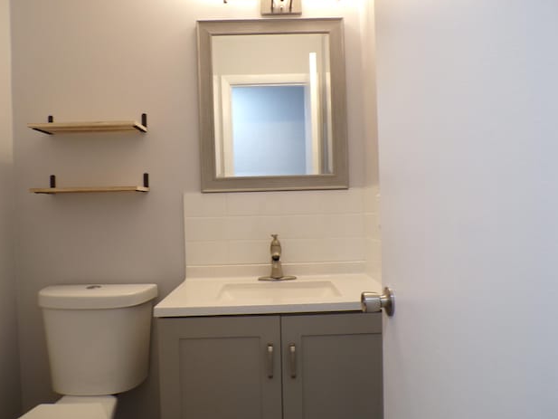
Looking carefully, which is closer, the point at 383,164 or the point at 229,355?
the point at 383,164

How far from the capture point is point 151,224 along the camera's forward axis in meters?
1.83

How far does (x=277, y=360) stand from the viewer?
1371 mm

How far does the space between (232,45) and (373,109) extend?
26.4 inches

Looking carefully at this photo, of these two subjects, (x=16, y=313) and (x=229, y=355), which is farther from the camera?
(x=16, y=313)

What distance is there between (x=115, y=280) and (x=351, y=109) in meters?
1.25

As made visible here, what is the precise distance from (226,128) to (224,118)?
0.14 ft

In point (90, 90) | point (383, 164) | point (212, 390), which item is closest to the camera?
point (383, 164)

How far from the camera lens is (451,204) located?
523mm

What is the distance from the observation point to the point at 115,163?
1823mm

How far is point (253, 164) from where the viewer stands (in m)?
1.83

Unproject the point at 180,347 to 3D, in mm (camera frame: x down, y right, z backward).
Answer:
(440, -316, -1364)

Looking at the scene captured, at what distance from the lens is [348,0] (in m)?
1.83

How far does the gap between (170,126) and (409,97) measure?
1.35m

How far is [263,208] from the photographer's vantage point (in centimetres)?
183

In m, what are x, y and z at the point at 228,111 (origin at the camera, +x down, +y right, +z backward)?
(-0.42, -0.22, -1.82)

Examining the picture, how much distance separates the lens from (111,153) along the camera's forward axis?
1822mm

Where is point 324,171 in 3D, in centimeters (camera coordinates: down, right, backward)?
(-16, 20, -184)

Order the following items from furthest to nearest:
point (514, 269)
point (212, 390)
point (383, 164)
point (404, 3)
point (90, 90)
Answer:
point (90, 90), point (212, 390), point (383, 164), point (404, 3), point (514, 269)

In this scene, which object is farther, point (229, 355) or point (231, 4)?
point (231, 4)

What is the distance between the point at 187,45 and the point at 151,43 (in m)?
0.15

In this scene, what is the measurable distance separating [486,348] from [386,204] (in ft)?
1.36

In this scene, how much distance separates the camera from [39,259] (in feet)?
5.97
